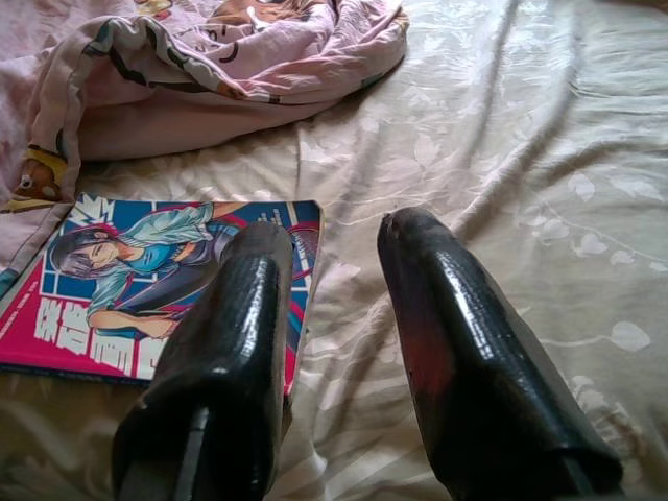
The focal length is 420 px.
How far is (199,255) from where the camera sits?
31.3 centimetres

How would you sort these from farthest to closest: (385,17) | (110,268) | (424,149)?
(385,17), (424,149), (110,268)

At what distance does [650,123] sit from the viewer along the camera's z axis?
1.344 feet

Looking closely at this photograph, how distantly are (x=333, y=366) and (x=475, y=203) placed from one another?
18.4 cm

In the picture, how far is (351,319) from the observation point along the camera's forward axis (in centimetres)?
28.3

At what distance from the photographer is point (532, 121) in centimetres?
42.0

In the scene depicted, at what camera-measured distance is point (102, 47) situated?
364 mm

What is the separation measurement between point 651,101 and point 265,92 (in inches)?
15.95

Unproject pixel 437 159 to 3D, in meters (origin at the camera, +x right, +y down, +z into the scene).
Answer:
(0.102, -0.083, 0.391)

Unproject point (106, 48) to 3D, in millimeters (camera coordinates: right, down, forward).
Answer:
(-195, -176, 367)

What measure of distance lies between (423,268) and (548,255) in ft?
0.930

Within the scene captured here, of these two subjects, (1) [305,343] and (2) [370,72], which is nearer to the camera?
(1) [305,343]

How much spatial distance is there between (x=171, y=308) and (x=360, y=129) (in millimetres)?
257

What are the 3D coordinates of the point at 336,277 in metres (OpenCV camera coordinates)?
(0.005, 0.021, 0.306)

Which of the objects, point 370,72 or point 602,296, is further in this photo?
point 370,72

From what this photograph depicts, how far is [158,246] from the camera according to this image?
1.055 feet

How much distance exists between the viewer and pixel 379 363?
266mm

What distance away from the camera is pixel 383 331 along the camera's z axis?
0.278 m

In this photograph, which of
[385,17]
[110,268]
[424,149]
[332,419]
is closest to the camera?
[332,419]

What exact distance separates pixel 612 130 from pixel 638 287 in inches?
7.61

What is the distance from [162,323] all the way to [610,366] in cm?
28.7

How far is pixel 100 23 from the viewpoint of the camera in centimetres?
35.8

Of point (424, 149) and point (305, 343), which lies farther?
point (424, 149)
